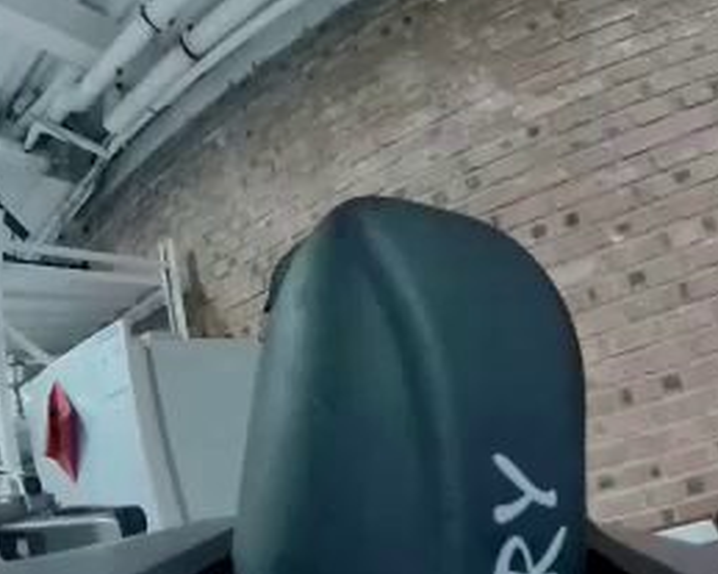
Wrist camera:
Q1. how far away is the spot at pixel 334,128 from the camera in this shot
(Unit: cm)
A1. 128 centimeters

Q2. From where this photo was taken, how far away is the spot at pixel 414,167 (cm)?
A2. 112 centimeters

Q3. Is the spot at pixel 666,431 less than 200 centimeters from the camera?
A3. Yes

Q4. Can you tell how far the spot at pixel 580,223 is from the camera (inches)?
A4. 35 inches

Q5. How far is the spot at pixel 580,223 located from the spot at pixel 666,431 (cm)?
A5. 51 centimeters

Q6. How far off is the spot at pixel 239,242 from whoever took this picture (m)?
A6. 1.43 meters

